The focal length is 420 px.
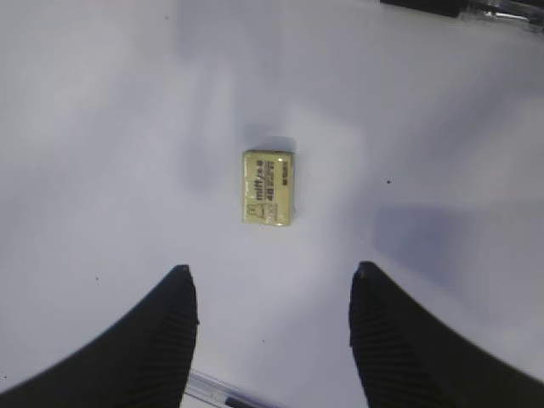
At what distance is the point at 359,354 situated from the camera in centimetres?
10.8

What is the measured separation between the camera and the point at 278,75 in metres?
0.180

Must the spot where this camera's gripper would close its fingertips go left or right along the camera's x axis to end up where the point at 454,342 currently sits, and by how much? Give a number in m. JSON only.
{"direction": "right", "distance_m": 0.034}

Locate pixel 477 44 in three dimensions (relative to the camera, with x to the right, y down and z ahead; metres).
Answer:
(0.079, -0.055, 0.163)

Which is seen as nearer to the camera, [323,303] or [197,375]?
[323,303]

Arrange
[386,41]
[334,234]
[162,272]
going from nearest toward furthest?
[386,41] < [334,234] < [162,272]

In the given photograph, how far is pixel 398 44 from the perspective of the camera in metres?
0.168

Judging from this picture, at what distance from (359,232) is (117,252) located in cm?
12.4

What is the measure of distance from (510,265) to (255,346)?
0.410 feet

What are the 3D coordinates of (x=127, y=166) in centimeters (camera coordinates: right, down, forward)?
(-7.2, -1.0, 20.5)

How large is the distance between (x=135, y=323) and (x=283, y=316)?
131 mm

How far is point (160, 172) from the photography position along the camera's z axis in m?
0.203

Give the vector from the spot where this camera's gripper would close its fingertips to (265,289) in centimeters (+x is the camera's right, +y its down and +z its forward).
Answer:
(-0.3, 2.5, 8.4)

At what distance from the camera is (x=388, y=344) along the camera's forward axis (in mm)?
86

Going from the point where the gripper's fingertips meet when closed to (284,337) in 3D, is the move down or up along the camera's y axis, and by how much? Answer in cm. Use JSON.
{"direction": "down", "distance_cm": 5.0}

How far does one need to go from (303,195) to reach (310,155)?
0.018 metres

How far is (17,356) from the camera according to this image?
248 mm

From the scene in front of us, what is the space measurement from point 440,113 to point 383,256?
0.067 m

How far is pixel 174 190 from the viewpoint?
20.3 cm

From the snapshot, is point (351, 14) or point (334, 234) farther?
point (334, 234)

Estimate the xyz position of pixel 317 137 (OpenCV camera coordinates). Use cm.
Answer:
(1.9, -2.2, 18.3)

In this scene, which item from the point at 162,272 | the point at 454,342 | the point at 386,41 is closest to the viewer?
the point at 454,342

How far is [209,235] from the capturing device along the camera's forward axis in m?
0.205

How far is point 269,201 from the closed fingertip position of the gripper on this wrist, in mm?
64

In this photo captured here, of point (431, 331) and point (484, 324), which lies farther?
point (484, 324)

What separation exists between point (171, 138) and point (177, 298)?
0.375 ft

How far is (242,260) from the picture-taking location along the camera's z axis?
0.204 metres
